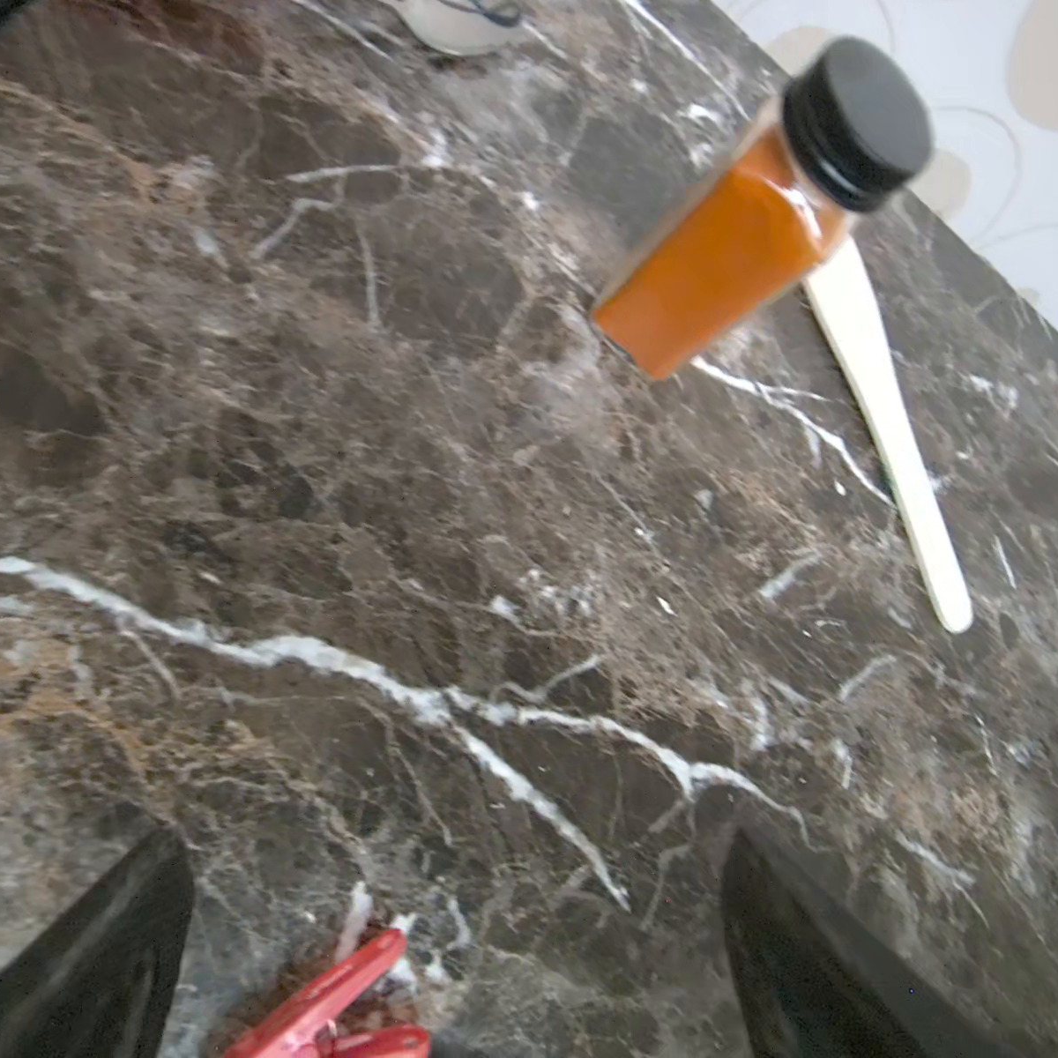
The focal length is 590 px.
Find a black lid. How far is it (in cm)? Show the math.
Pixel: (857, 122)
Endpoints: (806, 71), (907, 179)
Size in the image = √((907 - 806)² + (179 - 71)²) = 148 px
Real size ≈ 3.9 cm
Distance = focal length · real size / size in the image = 590 · 3.9 / 148 = 15.5 cm
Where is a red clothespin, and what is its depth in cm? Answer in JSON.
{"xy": [339, 989], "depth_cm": 15.1}
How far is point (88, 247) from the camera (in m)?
0.184
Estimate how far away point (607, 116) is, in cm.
28.2
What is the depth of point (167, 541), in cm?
17.3
